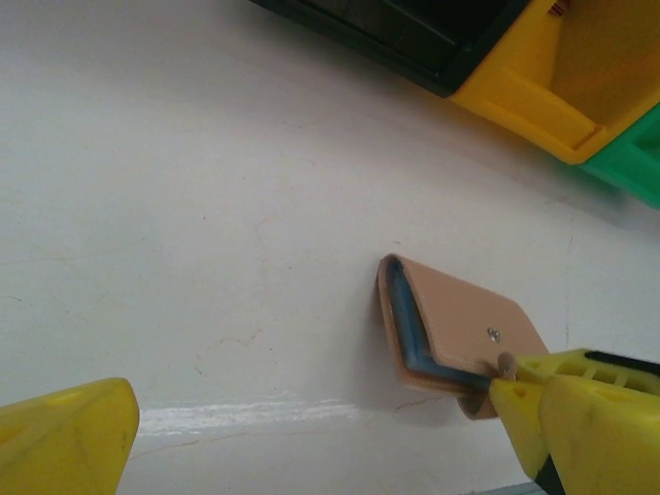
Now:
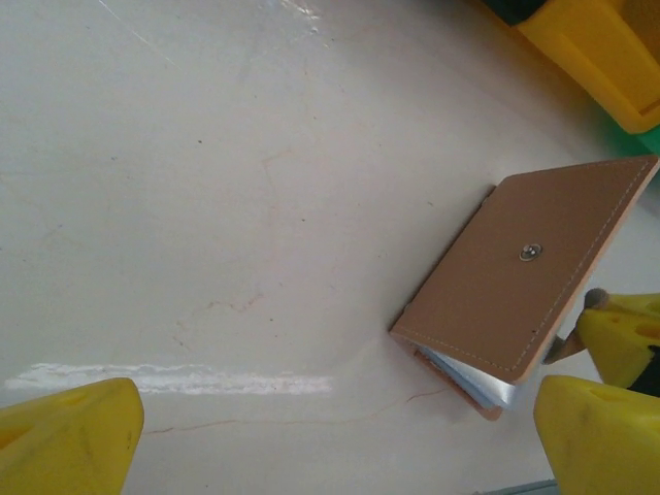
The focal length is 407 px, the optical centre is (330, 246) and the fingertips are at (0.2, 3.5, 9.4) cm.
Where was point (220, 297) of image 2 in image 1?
[228, 334]
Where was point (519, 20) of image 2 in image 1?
[449, 93]
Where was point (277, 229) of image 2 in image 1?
[269, 277]
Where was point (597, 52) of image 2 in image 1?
[520, 108]
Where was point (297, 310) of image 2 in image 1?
[291, 340]
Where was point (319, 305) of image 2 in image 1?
[309, 334]
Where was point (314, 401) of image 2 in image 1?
[311, 415]
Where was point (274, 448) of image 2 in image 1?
[281, 455]
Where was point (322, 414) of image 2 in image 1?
[319, 425]
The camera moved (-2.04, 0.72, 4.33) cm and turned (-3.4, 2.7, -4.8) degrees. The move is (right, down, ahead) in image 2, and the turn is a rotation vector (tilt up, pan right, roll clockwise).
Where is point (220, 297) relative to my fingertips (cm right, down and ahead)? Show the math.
In image 1: (228, 334)
Lens distortion: small
Corrected for the turn = (228, 334) rotated by (3.4, -2.7, 4.8) degrees = (202, 300)
Parallax in x = 202 - 220 = -18 px
Pixels from centre = 202 - 330 = -128 px
Depth = (focal length * move right - pixels from centre * move ahead) / parallax = (407 * (-2.04) - (-128) * 4.33) / (-18) = (-830.28 - (-554.24)) / (-18) = -276.04 / (-18) = 15.3 cm
Right of the camera = (x - centre x) * depth / focal length = (220 - 330) * 15.3 / 407 = -4.1 cm
Down from the camera = (y - centre y) * depth / focal length = (297 - 246) * 15.3 / 407 = 1.9 cm
Offset = (right, down, depth) - fingertips = (-4.1, 1.9, 15.3) - (0.2, 3.5, 9.4) = (-4.3, -1.6, 5.9) cm
If I closed now, would that point be between the fingertips? no
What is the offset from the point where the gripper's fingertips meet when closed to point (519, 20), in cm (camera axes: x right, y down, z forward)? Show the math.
In image 1: (449, 93)
Lens distortion: small
Corrected for the turn = (449, 93) rotated by (3.4, -2.7, 4.8) degrees = (444, 77)
Parallax in x = 444 - 519 = -75 px
Pixels from centre = 444 - 330 = 114 px
Depth = (focal length * move right - pixels from centre * move ahead) / parallax = (407 * (-2.04) - 114 * 4.33) / (-75) = (-830.28 - 493.62) / (-75) = -1323.9 / (-75) = 17.7 cm
Right of the camera ~ 8.3 cm
Down from the camera ~ -10.0 cm
Offset = (right, down, depth) - fingertips = (8.3, -10.0, 17.7) - (0.2, 3.5, 9.4) = (8.1, -13.5, 8.3) cm
If I closed now, would that point be between the fingertips? no
